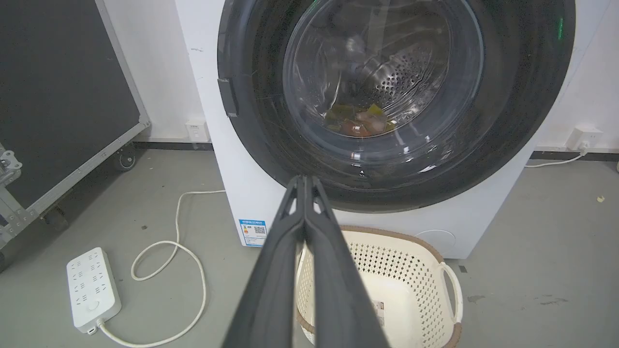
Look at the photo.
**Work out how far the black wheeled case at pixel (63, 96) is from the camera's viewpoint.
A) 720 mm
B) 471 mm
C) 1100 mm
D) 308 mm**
A) 720 mm

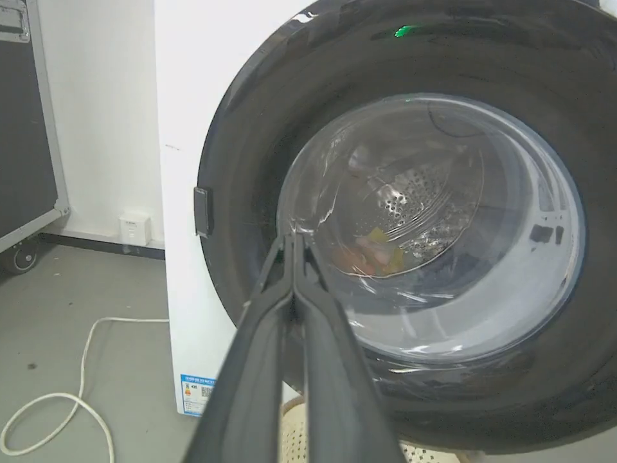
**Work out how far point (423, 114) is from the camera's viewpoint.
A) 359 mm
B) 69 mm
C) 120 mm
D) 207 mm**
A) 359 mm

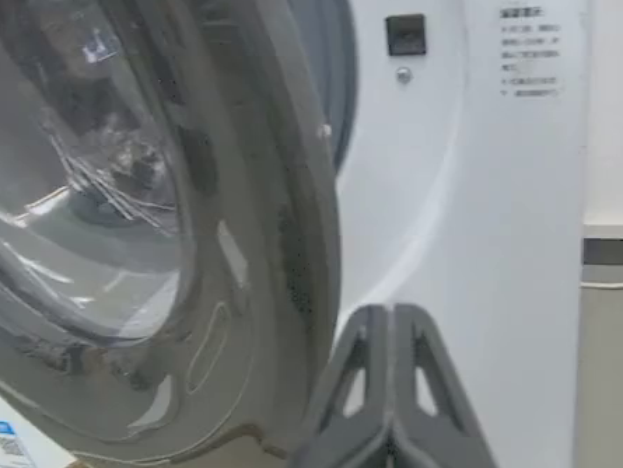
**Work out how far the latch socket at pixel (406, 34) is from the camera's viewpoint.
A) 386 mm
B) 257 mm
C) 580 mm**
A) 386 mm

